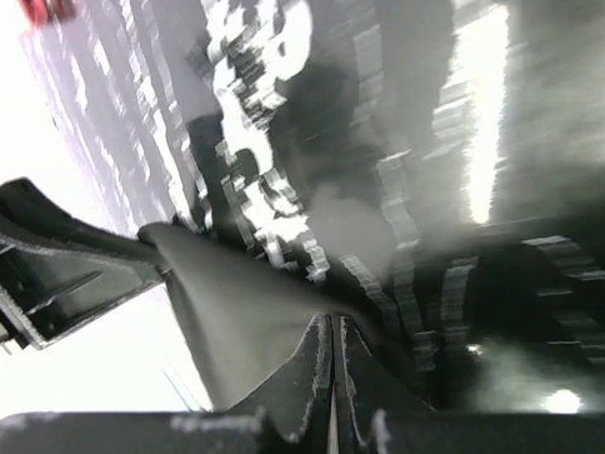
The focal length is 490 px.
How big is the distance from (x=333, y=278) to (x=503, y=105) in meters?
0.092

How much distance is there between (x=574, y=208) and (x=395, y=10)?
0.161 feet

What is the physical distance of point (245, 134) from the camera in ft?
0.567

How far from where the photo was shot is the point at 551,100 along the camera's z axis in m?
0.074

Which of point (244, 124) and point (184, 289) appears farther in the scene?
point (184, 289)

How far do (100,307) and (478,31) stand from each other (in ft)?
0.957

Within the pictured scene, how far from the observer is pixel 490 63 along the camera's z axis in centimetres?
8.1

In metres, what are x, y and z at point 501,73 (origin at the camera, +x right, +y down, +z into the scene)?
(0.033, -0.025, 0.080)

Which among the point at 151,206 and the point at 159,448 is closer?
the point at 159,448

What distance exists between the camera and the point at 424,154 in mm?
103

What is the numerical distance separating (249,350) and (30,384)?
682 mm

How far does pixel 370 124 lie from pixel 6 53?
0.614 metres

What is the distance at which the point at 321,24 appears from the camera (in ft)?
0.375

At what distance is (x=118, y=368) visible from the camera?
2.770 feet

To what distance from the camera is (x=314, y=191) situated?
14.9cm

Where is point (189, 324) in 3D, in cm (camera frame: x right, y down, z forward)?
(-6.8, 5.9, 29.9)

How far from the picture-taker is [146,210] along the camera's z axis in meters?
0.370

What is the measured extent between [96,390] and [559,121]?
904mm

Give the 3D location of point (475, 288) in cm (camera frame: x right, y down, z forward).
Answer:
(3.9, 1.4, 10.6)

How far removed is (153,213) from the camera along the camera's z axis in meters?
0.358

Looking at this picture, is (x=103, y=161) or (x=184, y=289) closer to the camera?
(x=184, y=289)

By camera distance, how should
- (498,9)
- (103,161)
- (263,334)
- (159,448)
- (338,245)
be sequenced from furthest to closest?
(103,161), (263,334), (338,245), (498,9), (159,448)

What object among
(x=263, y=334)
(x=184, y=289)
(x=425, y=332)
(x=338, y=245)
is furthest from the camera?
(x=184, y=289)
